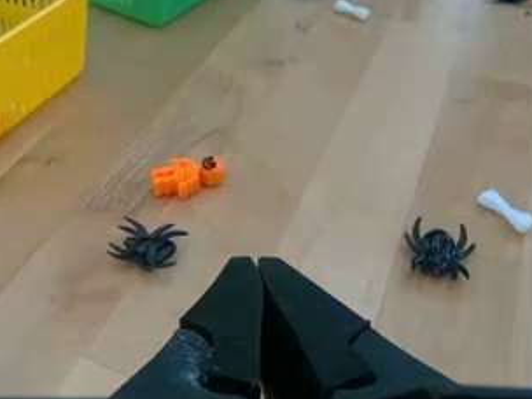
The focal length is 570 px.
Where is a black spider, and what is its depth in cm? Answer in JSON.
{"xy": [438, 252], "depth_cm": 22.8}
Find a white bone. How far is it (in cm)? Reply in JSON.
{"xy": [492, 200], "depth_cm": 24.8}
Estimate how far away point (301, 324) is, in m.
0.075
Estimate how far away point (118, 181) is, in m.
0.274
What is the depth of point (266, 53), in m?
0.353
